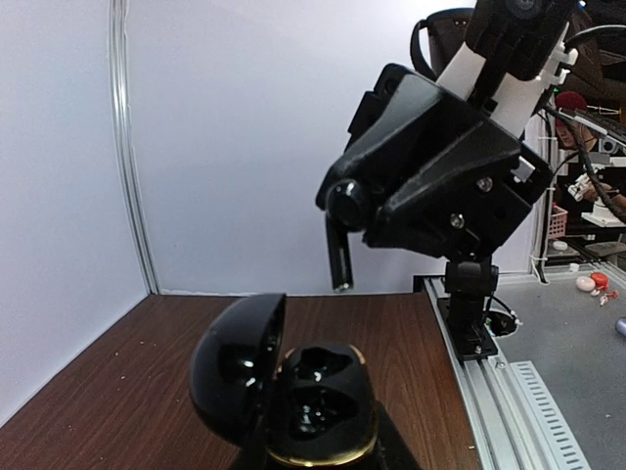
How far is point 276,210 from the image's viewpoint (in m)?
0.743

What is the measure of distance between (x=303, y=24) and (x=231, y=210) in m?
0.458

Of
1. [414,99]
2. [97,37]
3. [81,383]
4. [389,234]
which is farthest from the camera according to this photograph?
[97,37]

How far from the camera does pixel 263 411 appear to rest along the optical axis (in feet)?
0.228

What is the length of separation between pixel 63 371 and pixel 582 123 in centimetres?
116.6

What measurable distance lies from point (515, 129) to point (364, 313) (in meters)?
0.540

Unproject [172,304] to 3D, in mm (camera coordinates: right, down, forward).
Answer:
(-362, 144, 739)

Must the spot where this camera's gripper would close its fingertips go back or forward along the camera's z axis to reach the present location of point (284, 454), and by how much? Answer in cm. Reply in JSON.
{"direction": "back", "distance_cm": 3.6}

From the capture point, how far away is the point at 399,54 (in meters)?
0.604

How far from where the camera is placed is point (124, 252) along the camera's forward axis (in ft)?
2.465

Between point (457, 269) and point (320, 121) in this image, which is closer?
point (457, 269)

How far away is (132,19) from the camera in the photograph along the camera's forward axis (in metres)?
0.635

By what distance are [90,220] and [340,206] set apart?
0.764 meters

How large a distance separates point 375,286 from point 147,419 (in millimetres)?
567

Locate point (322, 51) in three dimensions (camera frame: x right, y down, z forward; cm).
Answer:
(0.2, -41.5, 62.5)

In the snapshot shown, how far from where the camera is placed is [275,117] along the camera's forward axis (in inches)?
26.83

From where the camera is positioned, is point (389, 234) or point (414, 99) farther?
point (414, 99)

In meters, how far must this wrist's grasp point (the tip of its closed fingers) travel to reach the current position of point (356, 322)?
0.527

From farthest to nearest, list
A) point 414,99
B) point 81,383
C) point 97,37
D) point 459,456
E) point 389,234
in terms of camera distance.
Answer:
point 97,37 → point 81,383 → point 459,456 → point 414,99 → point 389,234

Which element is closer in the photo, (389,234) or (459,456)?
(389,234)

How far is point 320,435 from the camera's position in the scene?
0.203 ft

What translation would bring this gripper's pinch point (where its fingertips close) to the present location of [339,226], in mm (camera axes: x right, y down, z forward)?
(4, -58, -3)

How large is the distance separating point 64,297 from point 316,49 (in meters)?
0.749

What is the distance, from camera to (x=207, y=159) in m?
0.728

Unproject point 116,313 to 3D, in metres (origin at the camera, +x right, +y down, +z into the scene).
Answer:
(-0.505, 0.170, 0.695)

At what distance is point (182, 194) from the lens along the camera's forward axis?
0.764 metres

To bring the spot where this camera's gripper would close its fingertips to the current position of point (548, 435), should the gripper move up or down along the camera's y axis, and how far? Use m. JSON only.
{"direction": "down", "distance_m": 0.176}
